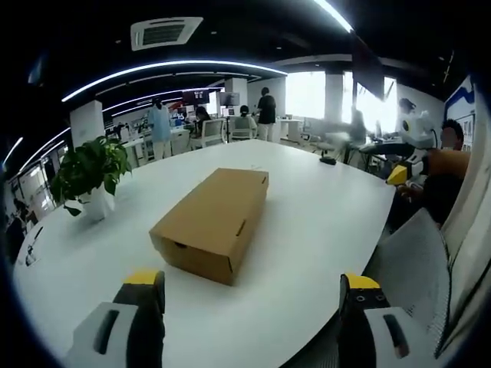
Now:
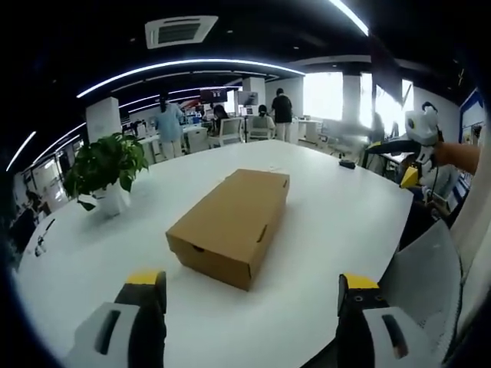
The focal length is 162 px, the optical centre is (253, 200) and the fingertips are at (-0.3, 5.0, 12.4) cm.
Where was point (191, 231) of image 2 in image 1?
[173, 229]
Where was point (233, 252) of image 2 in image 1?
[214, 247]
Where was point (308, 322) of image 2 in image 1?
[293, 315]
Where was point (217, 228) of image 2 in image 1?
[198, 224]
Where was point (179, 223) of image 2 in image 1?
[162, 222]
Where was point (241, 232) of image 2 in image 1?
[221, 227]
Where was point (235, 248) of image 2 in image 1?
[216, 242]
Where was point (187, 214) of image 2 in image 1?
[169, 212]
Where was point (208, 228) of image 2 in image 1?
[189, 225]
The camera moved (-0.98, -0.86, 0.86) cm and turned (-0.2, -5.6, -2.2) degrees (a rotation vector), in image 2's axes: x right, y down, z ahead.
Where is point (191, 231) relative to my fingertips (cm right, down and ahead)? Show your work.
Same point in image 1: (173, 229)
Lens distortion: small
Corrected for the turn = (173, 229) rotated by (0.2, 5.6, 2.2) degrees = (191, 225)
Disparity in y = 225 − 231 = -6 px, too small to triangulate
Depth ≈ 24.9 cm
Right of the camera ≈ -10.1 cm
Down from the camera ≈ 5.1 cm
Offset = (right, down, depth) − fingertips = (-10.1, 5.1, 24.9) − (-0.3, 5.0, 12.4) = (-9.8, 0.1, 12.5) cm
Between the fingers? no
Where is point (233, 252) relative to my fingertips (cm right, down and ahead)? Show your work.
Same point in image 1: (214, 247)
Lens distortion: small
Corrected for the turn = (214, 247) rotated by (0.2, 5.6, 2.2) degrees = (229, 244)
Disparity in y = 244 − 252 = -8 px, too small to triangulate
Depth ≈ 21.2 cm
Right of the camera ≈ -2.7 cm
Down from the camera ≈ 7.2 cm
Offset = (right, down, depth) − fingertips = (-2.7, 7.2, 21.2) − (-0.3, 5.0, 12.4) = (-2.4, 2.2, 8.8) cm
Between the fingers? no
